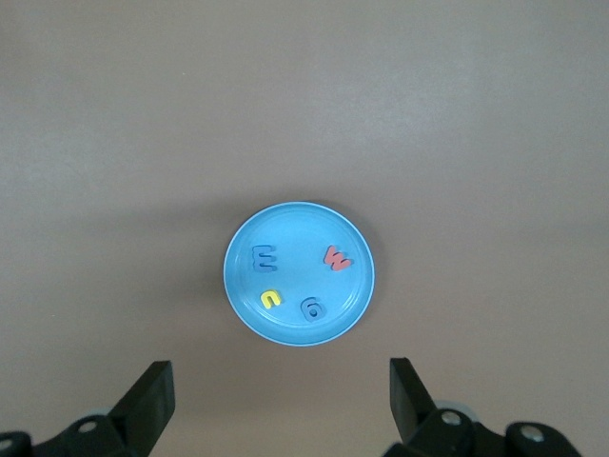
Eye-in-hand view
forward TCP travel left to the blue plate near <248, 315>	33 centimetres
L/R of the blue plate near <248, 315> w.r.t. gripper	left
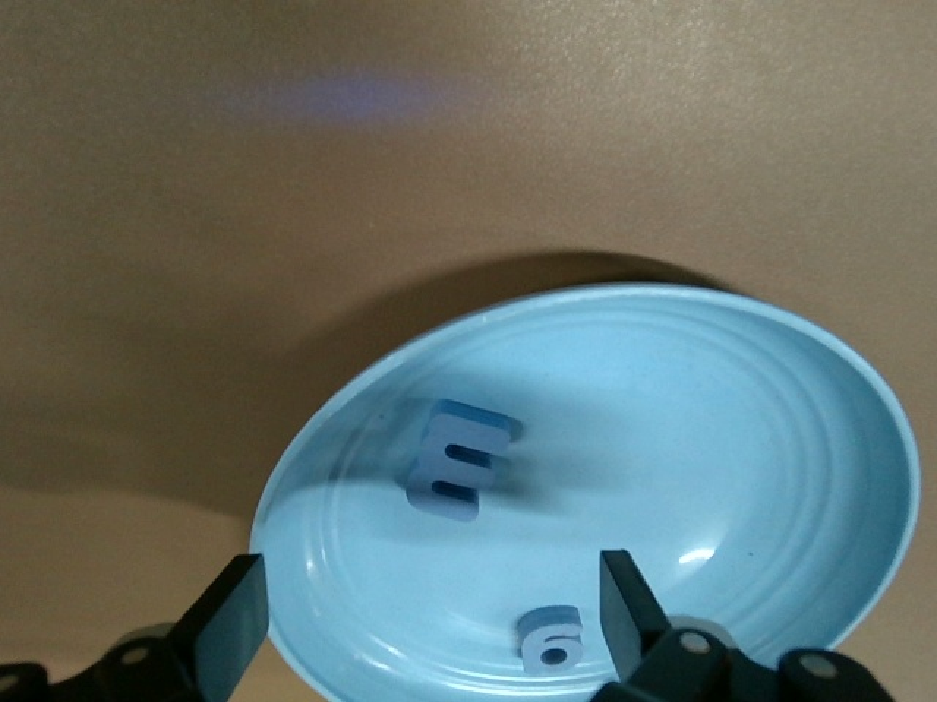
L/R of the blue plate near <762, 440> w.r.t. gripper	right
